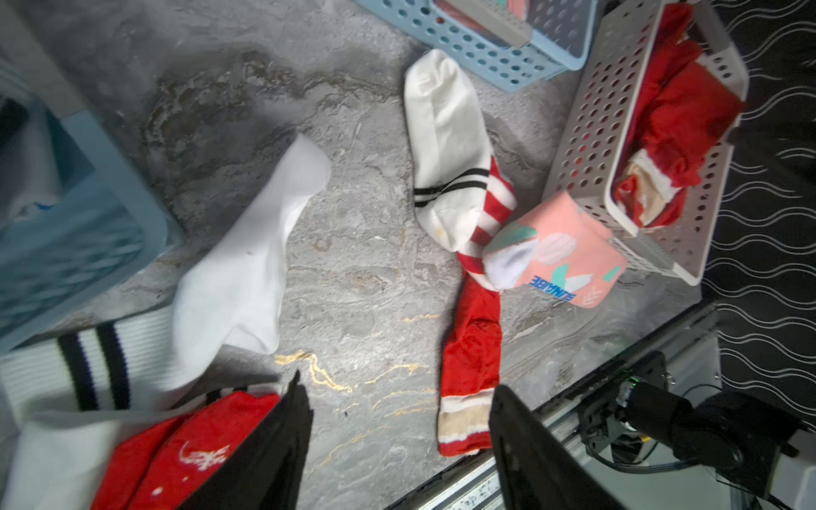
To centre the white basket at column 593, row 140, which direction would be productive to pan, right or left?
Answer: right
Reading the photo right to left like a line of Arabic text, do you come to the white basket at column 593, row 140 before or after the photo's centre?
Answer: before
If you were aiming the camera, would you swing it left or right to put the blue basket at column 556, row 52 dead centre?
Answer: right
